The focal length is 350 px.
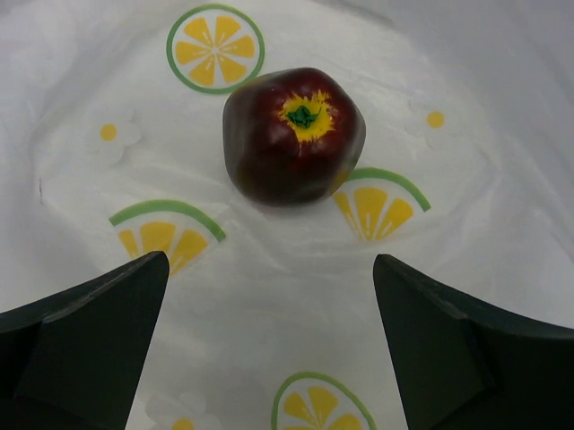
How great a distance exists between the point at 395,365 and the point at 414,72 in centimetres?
22.3

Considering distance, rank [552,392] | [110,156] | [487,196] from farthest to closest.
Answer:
[487,196] > [110,156] > [552,392]

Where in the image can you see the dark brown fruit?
(291, 134)

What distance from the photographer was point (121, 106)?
22.1 cm

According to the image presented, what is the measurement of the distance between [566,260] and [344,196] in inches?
6.79

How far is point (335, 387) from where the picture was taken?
0.223 meters

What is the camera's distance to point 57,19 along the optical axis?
233mm

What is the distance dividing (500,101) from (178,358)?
29.5 cm

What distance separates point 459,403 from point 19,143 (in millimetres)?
267

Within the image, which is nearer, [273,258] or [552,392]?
[552,392]

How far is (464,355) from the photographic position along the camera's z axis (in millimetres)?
76

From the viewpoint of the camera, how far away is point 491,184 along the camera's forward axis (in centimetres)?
25.6

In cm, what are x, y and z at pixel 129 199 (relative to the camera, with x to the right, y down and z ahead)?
(-9.9, -1.4, 22.6)

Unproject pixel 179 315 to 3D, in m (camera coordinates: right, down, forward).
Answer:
(-0.065, 0.060, 0.219)

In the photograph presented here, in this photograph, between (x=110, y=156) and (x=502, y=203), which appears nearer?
(x=110, y=156)

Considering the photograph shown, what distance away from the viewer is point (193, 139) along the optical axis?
0.234m

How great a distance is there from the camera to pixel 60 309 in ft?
0.280

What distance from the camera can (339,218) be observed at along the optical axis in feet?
0.780
